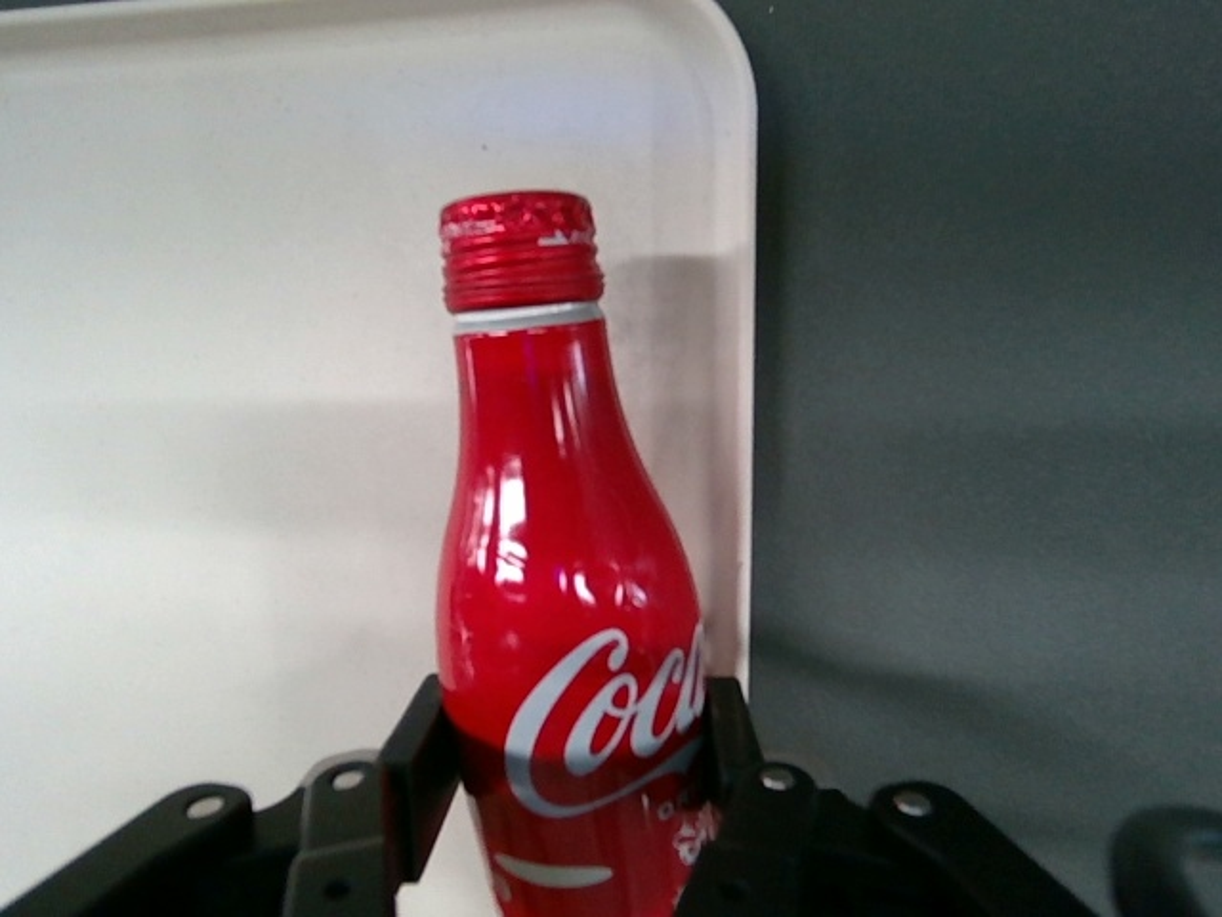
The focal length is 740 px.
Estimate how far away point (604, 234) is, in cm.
18.4
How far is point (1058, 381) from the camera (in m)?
0.172
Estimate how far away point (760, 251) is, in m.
0.181
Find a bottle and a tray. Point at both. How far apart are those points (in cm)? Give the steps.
Bottle: pixel (569, 673), depth ≈ 11.2 cm
Tray: pixel (231, 409), depth ≈ 20.5 cm
Offset across the image ≈ 11.1 cm
Depth offset = 20.5 - 11.2 = 9.3 cm
Total distance = sqrt(offset across the image^2 + depth offset^2) = sqrt(11.1^2 + 9.3^2) = 14.5 cm
